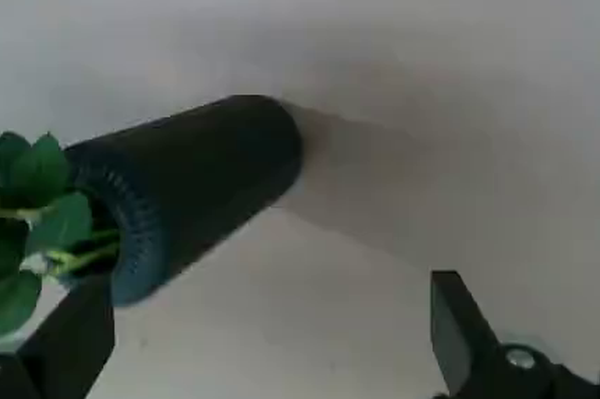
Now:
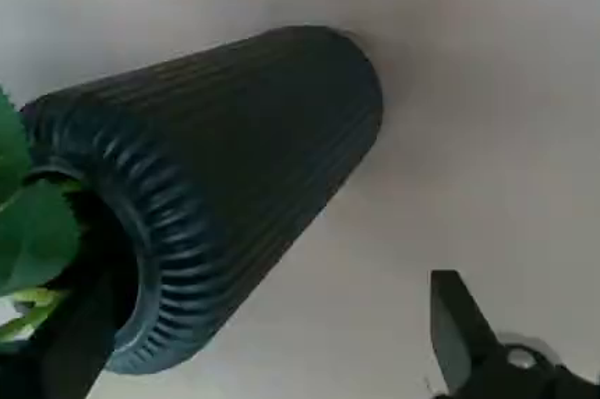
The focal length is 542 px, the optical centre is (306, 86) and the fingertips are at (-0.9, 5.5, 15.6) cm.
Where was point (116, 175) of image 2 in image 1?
[113, 190]
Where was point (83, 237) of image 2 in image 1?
[94, 225]
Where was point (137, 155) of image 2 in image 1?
[125, 179]
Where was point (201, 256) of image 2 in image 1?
[158, 239]
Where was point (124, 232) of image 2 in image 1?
[115, 222]
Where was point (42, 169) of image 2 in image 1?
[73, 185]
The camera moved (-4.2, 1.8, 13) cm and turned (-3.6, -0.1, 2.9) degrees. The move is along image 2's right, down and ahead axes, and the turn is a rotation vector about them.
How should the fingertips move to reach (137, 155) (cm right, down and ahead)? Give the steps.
Same point in image 1: (125, 179)
Lens distortion: small
Corrected for the turn = (125, 179) rotated by (3.6, 0.1, -2.9) degrees = (132, 153)
Parallax in x = 132 - 137 = -5 px, too small to triangulate
Depth: about 14.5 cm
Right of the camera = (x - centre x) * depth / focal length = (137 - 306) * 14.5 / 542 = -4.5 cm
Down from the camera = (y - centre y) * depth / focal length = (155 - 86) * 14.5 / 542 = 1.8 cm
From the fingertips = (right, down, depth) - fingertips = (-4.5, 1.8, 14.5) - (-0.9, 5.5, 15.6) = (-3.6, -3.7, -1.1) cm
If I closed now, would that point be between the fingertips? no
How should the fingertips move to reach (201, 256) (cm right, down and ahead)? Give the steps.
Same point in image 1: (158, 239)
Lens distortion: small
Corrected for the turn = (158, 239) rotated by (3.6, 0.1, -2.9) degrees = (168, 210)
Parallax in y = 210 - 256 = -46 px
Pixels from centre = 210 - 86 = 124 px
Depth = (focal length * move down - pixels from centre * move ahead) / parallax = (542 * 1.8 - 124 * 13) / (-46) = (975.6 - 1612) / (-46) = -636.4 / (-46) = 13.8 cm
Right of the camera = (x - centre x) * depth / focal length = (201 - 306) * 13.8 / 542 = -2.7 cm
Down from the camera = (y - centre y) * depth / focal length = (256 - 86) * 13.8 / 542 = 4.3 cm
From the fingertips = (right, down, depth) - fingertips = (-2.7, 4.3, 13.8) - (-0.9, 5.5, 15.6) = (-1.8, -1.2, -1.8) cm
If I closed now, would that point be between the fingertips? maybe
